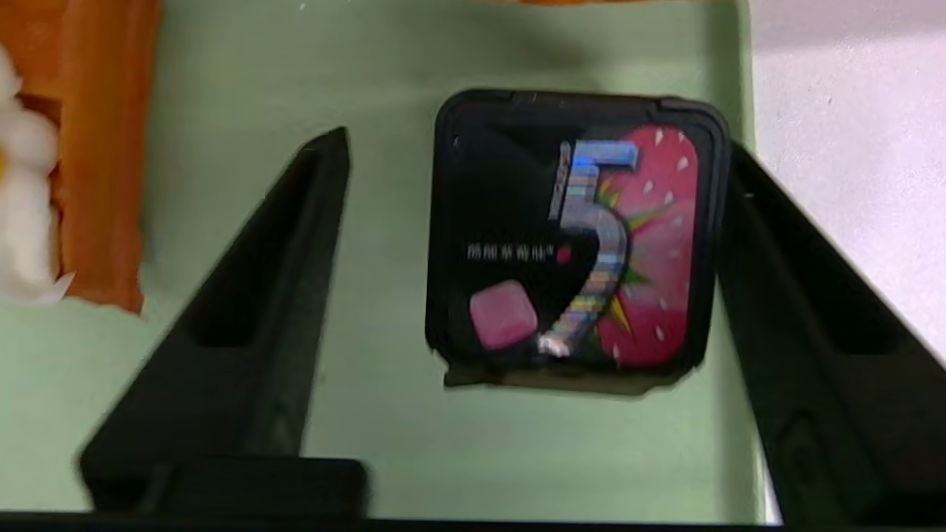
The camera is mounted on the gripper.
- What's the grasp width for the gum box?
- around 1.6 inches
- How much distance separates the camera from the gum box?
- around 3.6 inches
